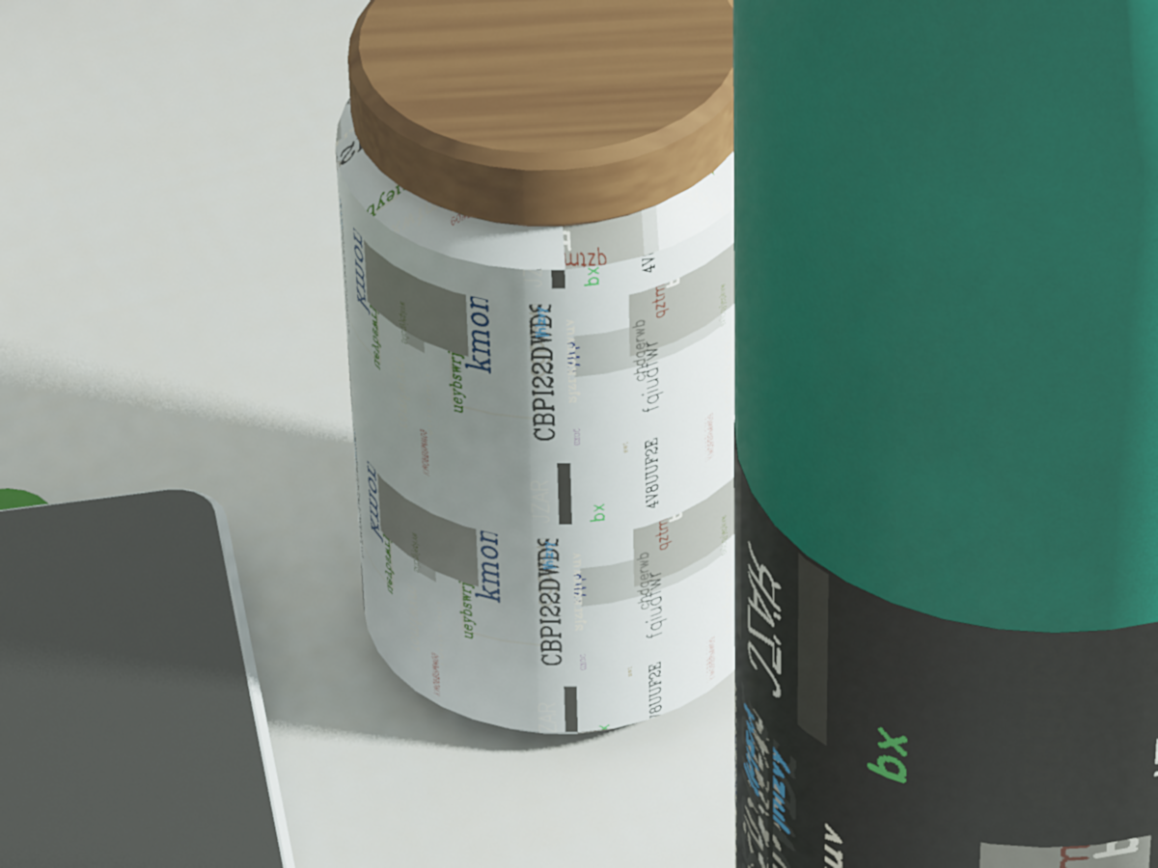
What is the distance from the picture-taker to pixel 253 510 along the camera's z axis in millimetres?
999

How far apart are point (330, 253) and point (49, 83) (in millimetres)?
82

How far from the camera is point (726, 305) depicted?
899 mm

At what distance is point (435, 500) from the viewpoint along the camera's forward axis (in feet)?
3.008

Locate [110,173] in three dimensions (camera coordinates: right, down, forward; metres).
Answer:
(-0.093, -0.052, 1.078)

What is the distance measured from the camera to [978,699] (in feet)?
2.453

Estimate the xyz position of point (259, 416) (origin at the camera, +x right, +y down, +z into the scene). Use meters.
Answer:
(-0.060, -0.003, 1.019)

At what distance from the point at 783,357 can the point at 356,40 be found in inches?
7.07

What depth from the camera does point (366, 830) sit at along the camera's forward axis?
93.3 centimetres

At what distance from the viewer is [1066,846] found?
76.4 centimetres

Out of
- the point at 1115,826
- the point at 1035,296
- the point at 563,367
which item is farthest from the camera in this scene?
the point at 563,367

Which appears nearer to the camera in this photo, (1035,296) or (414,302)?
(1035,296)

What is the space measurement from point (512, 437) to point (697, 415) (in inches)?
1.25

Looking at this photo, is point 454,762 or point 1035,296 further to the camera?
point 454,762

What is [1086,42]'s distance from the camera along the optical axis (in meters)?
0.684

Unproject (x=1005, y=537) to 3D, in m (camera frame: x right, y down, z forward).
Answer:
(0.057, 0.014, 0.728)

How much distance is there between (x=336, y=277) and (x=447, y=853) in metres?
0.162

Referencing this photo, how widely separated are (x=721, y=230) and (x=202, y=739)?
0.132m

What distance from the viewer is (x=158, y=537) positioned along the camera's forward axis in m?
0.977

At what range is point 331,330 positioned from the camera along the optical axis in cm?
103.9

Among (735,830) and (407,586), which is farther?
(407,586)

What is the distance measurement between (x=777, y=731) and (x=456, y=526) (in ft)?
0.488

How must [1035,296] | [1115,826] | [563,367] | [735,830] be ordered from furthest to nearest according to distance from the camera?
[563,367] → [735,830] → [1115,826] → [1035,296]
